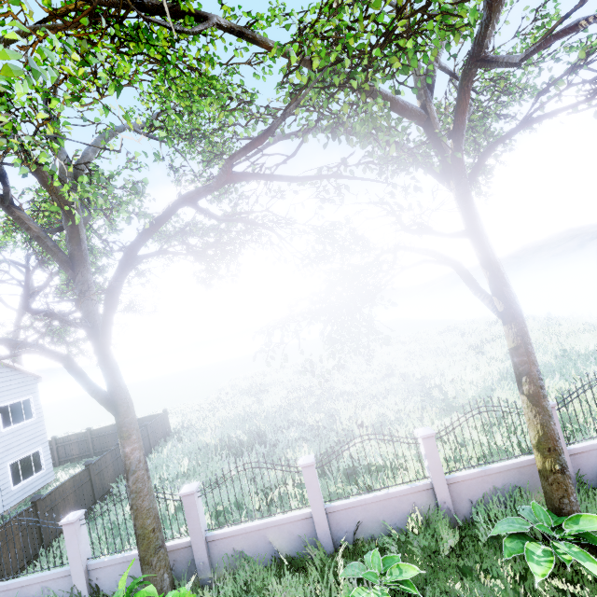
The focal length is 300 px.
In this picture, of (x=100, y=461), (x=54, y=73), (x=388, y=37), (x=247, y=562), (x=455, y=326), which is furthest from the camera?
(x=455, y=326)

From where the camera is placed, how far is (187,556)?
8.02m

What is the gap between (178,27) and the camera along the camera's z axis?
5.59m

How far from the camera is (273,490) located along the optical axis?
11336mm

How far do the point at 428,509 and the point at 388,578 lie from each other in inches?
88.0

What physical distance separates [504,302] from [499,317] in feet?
1.42

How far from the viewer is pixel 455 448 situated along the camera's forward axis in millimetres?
11680

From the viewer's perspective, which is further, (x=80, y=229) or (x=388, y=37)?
(x=80, y=229)

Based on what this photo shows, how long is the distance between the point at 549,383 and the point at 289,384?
19.3m

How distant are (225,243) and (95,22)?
5.37 metres

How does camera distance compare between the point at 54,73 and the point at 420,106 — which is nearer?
the point at 54,73

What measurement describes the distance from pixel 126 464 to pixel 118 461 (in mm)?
9991

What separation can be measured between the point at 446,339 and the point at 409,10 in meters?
31.6

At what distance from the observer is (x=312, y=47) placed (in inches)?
154

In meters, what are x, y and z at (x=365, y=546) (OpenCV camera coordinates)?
(1.72, 6.40, 7.71)

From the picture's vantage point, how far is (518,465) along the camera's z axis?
798 centimetres

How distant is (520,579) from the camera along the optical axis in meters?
6.23

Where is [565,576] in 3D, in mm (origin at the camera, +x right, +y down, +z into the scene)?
(5372, 5578, 6000)

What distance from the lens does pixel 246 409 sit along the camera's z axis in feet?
69.8

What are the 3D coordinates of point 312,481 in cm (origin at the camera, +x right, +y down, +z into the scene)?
(39, 489, 796)

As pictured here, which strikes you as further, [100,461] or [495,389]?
[495,389]

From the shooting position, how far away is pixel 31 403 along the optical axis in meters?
17.4

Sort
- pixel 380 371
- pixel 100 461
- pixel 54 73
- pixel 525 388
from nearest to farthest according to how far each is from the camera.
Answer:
pixel 54 73, pixel 525 388, pixel 100 461, pixel 380 371
